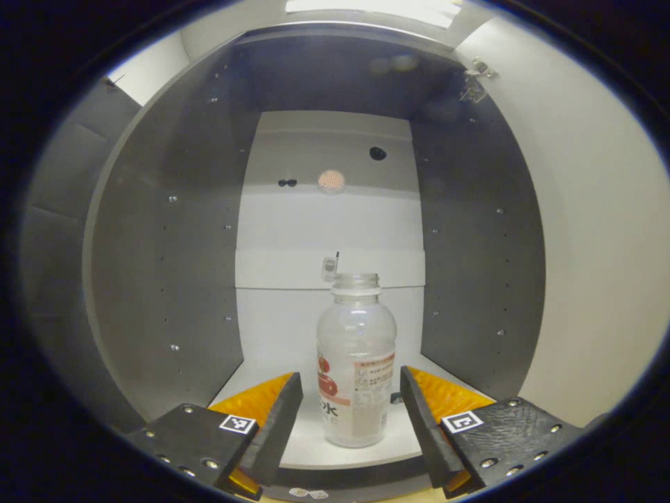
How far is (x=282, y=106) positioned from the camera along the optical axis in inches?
16.41

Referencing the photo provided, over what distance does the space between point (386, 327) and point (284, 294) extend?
27.5cm

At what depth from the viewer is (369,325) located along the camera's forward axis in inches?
5.71

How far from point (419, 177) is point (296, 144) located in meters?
0.28

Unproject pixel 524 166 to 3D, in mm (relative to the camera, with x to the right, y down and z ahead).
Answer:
(200, -104, 155)

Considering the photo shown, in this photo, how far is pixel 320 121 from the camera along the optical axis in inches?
17.60

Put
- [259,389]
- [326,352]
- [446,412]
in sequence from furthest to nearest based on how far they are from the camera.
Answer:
[326,352], [259,389], [446,412]

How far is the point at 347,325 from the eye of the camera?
145 mm

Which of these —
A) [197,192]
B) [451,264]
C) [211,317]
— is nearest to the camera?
[197,192]

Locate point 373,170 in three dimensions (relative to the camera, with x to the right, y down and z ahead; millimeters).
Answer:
(81, -197, 440)

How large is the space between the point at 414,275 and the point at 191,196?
403 millimetres

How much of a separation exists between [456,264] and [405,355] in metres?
0.24

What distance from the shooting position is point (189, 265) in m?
0.22

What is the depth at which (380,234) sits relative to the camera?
421mm

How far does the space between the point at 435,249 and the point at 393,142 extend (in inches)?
11.95

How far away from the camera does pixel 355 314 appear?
5.86 inches

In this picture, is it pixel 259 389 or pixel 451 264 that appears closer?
pixel 259 389

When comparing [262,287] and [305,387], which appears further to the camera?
[262,287]

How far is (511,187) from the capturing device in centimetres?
18.3

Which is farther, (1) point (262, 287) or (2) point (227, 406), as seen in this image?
(1) point (262, 287)

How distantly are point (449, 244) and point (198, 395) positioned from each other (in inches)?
17.29

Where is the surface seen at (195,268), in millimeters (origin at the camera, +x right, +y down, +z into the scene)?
(-172, 23, 236)

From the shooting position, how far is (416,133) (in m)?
0.42
